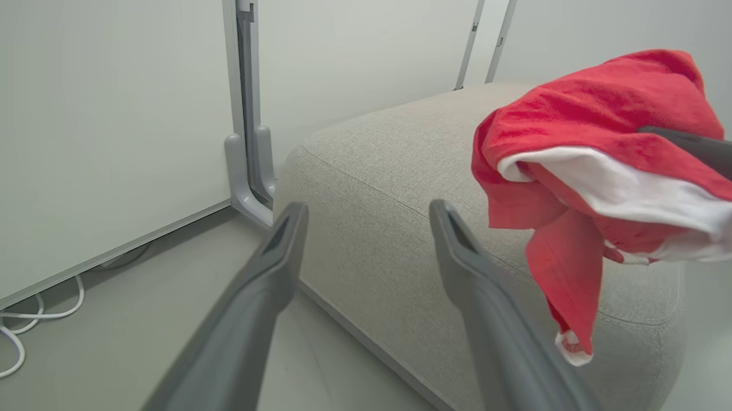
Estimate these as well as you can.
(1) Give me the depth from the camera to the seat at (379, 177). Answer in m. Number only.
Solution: 0.421
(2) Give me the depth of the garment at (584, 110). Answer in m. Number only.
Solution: 0.182
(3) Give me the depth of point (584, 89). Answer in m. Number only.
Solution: 0.185
